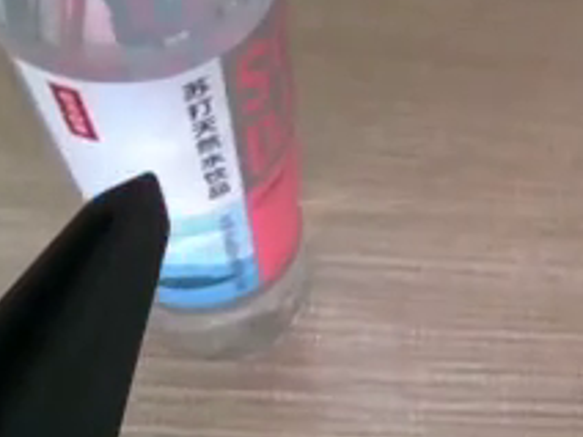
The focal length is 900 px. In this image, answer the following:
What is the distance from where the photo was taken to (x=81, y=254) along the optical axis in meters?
0.107

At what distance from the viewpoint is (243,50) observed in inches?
6.73

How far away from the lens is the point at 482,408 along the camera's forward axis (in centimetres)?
27.9

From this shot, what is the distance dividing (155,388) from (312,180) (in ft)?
0.283

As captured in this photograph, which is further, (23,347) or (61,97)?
(61,97)

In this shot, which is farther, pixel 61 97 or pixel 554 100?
pixel 554 100

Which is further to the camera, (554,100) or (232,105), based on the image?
(554,100)

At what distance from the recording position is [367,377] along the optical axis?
0.285 meters

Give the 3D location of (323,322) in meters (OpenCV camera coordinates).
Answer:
(0.011, 0.034, 0.293)

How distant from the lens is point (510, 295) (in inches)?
11.57

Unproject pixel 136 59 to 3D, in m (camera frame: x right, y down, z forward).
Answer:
(-0.026, -0.027, 0.163)

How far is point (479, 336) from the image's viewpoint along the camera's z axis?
28.8cm

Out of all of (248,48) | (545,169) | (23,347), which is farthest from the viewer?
(545,169)

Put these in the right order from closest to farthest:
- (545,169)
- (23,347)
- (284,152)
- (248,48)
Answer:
(23,347) → (248,48) → (284,152) → (545,169)

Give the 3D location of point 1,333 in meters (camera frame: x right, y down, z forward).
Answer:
(-0.028, 0.011, 0.093)

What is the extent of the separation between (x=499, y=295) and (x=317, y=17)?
12.4cm

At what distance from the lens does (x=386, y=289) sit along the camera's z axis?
296 millimetres

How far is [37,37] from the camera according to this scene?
0.531ft

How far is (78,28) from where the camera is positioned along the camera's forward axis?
0.521 ft

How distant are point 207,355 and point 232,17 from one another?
143mm

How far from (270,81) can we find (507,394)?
14.4cm

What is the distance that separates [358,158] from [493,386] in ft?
0.301

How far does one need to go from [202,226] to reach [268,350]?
86 millimetres
